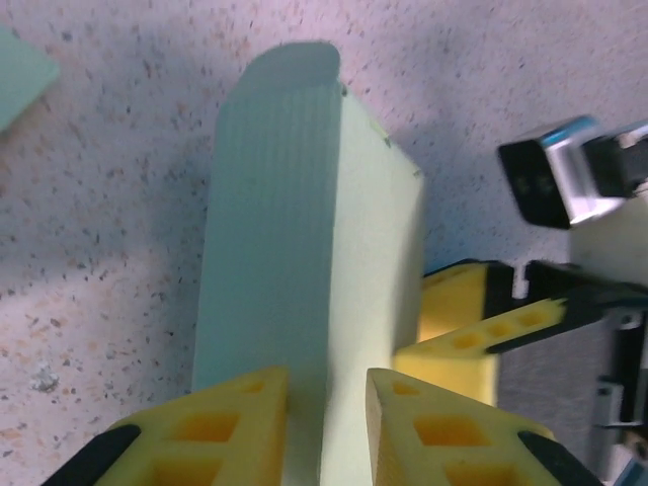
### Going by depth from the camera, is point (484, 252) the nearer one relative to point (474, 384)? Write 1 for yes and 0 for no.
0

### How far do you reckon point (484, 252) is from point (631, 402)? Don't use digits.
one hundred thirty-eight millimetres

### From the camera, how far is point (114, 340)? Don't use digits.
one hundred forty-eight millimetres

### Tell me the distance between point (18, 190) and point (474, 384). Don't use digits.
one hundred sixty-five millimetres

